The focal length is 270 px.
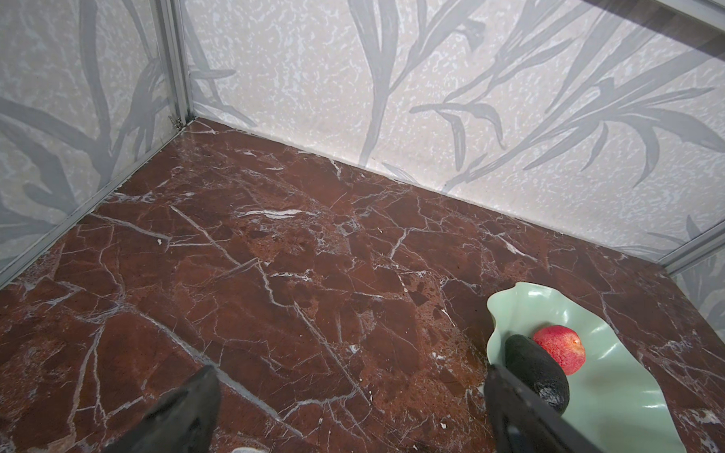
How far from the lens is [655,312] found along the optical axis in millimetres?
560

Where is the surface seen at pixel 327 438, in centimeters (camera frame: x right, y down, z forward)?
(-3.5, 19.5, 26.7)

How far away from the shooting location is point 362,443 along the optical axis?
0.898 feet

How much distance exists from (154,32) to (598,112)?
80.2cm

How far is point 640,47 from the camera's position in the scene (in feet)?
1.497

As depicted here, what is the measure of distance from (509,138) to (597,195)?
26.1cm

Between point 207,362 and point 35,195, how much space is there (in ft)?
1.027

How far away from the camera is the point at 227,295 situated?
1.068 ft

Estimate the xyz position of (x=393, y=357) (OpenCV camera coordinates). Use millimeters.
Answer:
(37, 152, 340)

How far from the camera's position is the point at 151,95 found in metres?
0.480

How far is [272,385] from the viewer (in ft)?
0.922

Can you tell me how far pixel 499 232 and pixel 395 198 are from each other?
9.03 inches

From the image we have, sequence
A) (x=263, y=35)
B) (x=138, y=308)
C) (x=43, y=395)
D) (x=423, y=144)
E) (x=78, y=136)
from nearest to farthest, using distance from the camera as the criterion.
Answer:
1. (x=43, y=395)
2. (x=138, y=308)
3. (x=78, y=136)
4. (x=263, y=35)
5. (x=423, y=144)

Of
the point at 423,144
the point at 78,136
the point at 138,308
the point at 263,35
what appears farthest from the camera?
the point at 423,144

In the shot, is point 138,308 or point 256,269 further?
point 256,269

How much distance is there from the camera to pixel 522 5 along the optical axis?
429 mm

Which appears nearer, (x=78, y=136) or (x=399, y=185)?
(x=78, y=136)

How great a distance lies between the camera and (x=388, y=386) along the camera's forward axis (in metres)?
0.316

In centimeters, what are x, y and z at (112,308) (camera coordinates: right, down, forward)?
(-26.9, 8.2, 28.0)

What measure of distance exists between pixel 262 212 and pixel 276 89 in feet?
0.833

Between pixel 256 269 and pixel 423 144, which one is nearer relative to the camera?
pixel 256 269

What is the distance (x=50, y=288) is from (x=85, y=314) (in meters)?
0.050

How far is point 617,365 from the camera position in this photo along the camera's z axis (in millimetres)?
378
